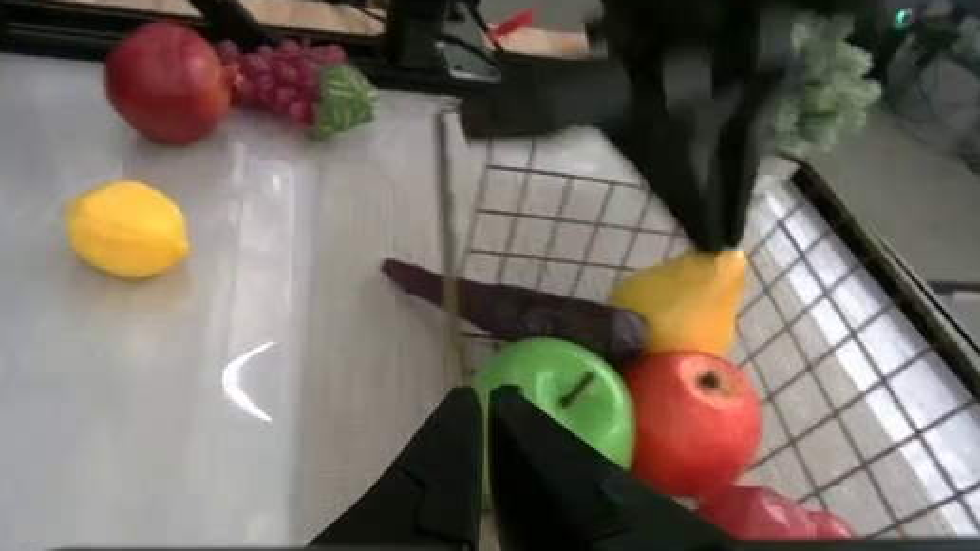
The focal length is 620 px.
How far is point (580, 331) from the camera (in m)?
0.322
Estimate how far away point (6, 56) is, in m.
0.496
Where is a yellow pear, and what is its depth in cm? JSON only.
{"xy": [682, 291], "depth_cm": 31.9}
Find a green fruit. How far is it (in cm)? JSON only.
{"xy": [544, 365], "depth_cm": 27.7}
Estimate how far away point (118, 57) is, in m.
0.408
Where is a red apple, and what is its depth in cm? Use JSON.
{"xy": [164, 75], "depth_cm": 40.9}
